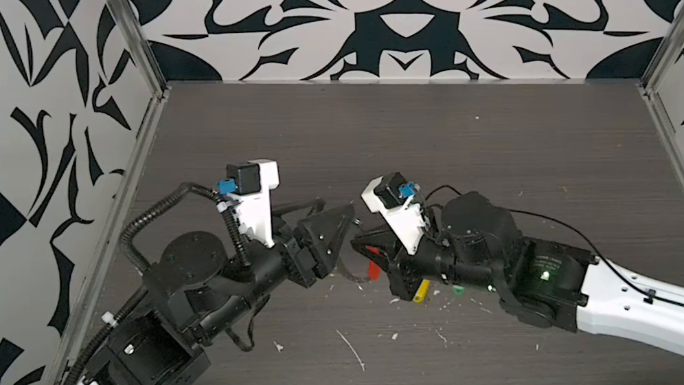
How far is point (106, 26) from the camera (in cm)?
107.5
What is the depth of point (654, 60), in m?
1.222
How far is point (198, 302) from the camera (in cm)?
47.2
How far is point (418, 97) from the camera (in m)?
1.222
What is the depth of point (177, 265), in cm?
46.3
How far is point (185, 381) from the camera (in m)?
0.493
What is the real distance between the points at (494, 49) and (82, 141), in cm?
88.3
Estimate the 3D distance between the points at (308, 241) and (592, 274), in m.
0.297
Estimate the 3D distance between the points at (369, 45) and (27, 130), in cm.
67.5
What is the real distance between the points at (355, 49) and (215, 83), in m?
0.358
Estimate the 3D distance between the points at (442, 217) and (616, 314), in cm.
18.5
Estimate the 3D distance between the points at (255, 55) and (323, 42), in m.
0.166
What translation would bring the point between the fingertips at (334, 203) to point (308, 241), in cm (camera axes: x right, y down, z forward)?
-2.4, 3.3, -6.3
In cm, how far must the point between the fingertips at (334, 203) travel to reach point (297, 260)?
10.6
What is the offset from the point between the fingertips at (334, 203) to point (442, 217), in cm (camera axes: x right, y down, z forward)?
12.0, 0.1, -10.3
